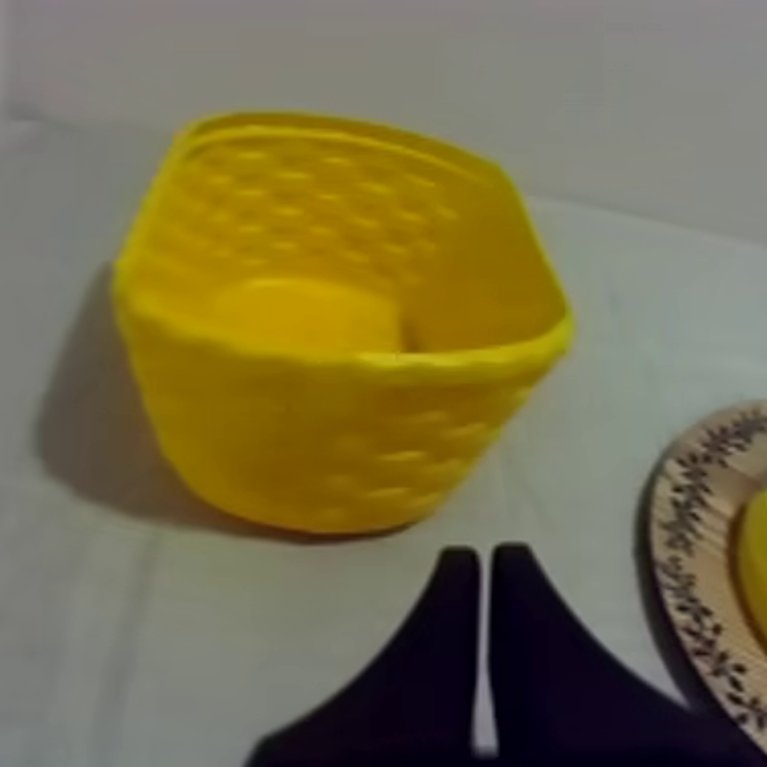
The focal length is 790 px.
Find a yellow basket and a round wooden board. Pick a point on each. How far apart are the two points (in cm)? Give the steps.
Yellow basket: at (341, 304), depth ≈ 49.2 cm
Round wooden board: at (741, 453), depth ≈ 46.4 cm
Offset in the image plane ≈ 26.4 cm
Depth offset = 49.2 - 46.4 = 2.8 cm
Total distance = sqrt(offset in the image plane^2 + depth offset^2) = sqrt(26.4^2 + 2.8^2) = 26.5 cm
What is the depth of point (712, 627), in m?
0.35
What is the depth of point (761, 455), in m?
0.47
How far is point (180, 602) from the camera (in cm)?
30.6
